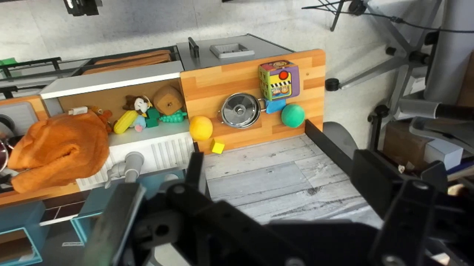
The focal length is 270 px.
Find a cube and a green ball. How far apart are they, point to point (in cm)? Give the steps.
Cube: pixel (279, 72), depth ~ 66.7 cm
Green ball: pixel (293, 112), depth ~ 73.3 cm
Gap across the image ~ 10.5 cm
Depth gap = 73.3 - 66.7 = 6.6 cm
Total distance = sqrt(gap across the image**2 + depth gap**2) = sqrt(10.5**2 + 6.6**2) = 12.4 cm
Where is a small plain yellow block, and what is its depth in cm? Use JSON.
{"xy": [217, 145], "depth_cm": 75.6}
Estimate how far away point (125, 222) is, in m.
0.089
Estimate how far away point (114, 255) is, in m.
0.076
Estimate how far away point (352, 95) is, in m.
1.484
